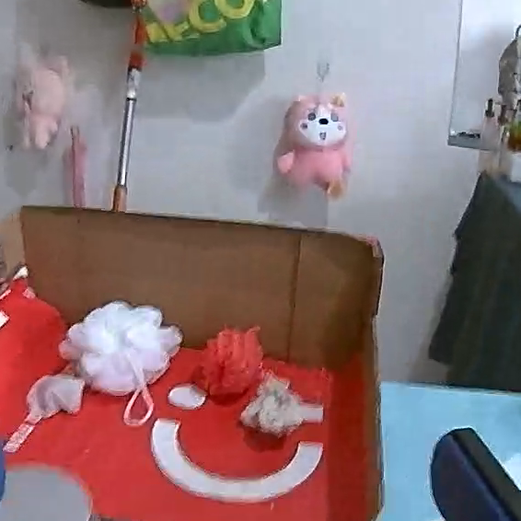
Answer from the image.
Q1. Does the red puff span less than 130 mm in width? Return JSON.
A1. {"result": true}

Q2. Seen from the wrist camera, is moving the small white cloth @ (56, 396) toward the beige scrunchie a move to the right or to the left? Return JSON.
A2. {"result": "right"}

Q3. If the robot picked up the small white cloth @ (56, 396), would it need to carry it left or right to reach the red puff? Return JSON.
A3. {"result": "right"}

